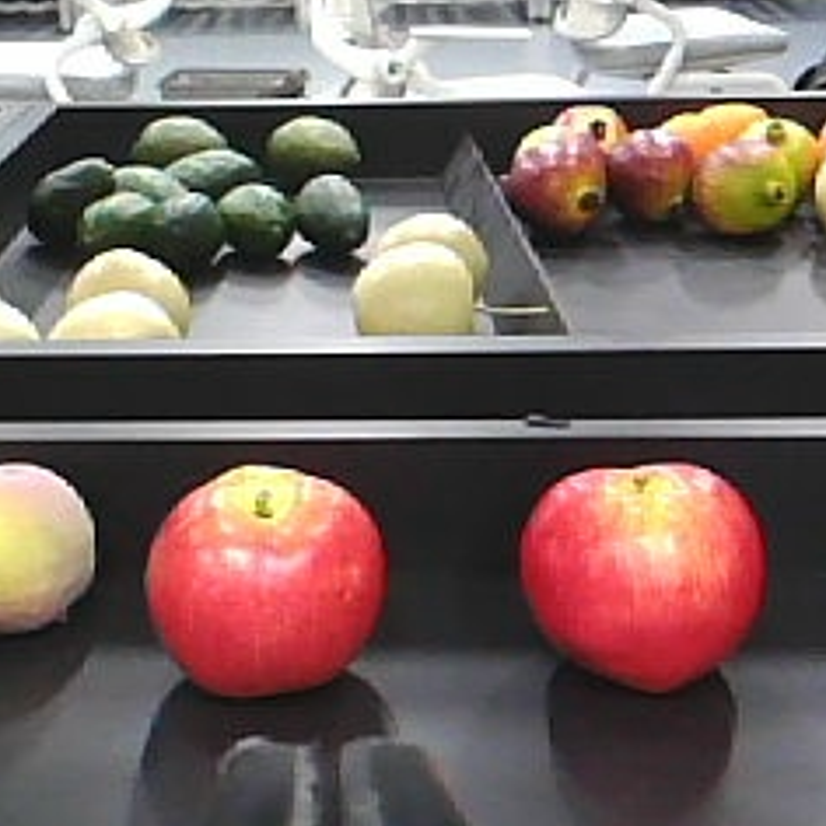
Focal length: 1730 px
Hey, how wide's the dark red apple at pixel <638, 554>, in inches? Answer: roughly 3.8 inches
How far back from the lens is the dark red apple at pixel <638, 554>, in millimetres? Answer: roughly 675 millimetres
